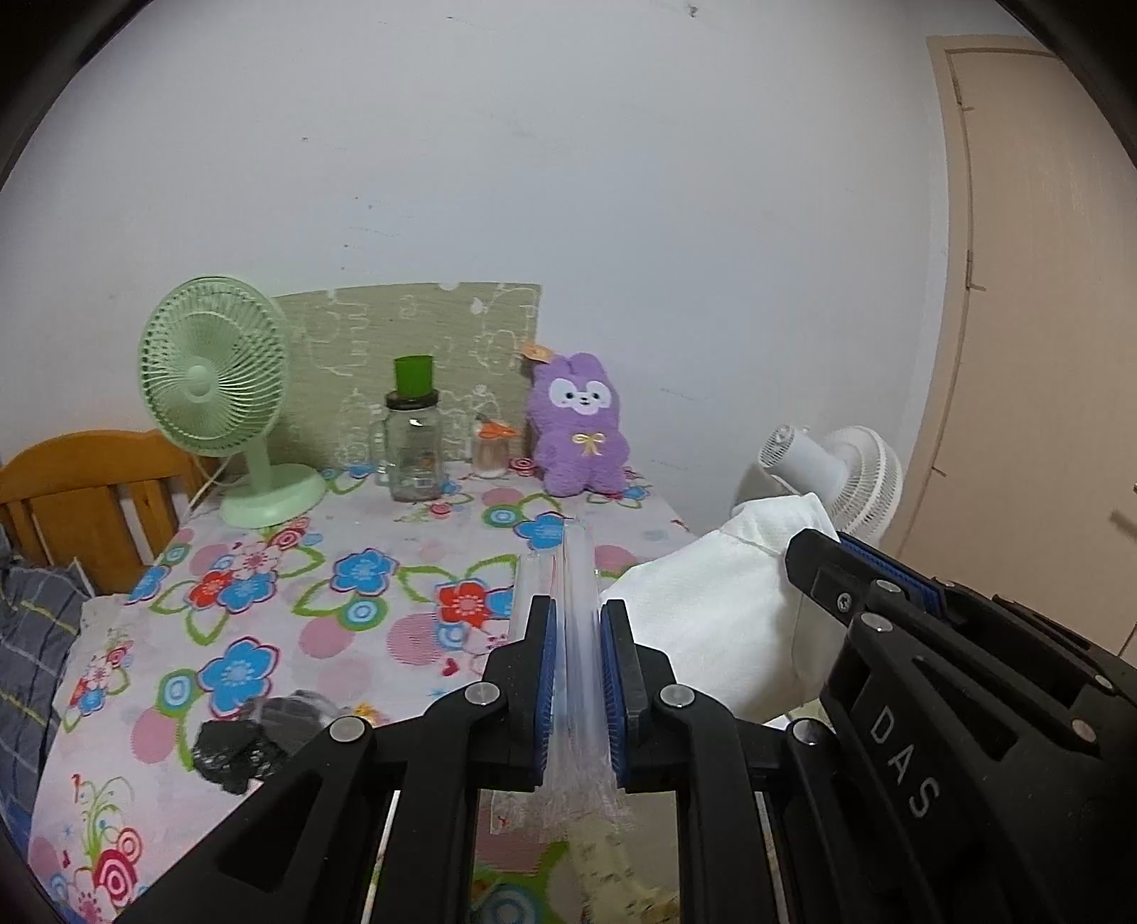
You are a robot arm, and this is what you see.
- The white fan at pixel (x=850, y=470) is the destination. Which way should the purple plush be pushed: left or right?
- right
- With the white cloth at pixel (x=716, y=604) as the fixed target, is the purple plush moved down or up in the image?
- down
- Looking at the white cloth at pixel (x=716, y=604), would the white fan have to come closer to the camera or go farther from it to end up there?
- closer
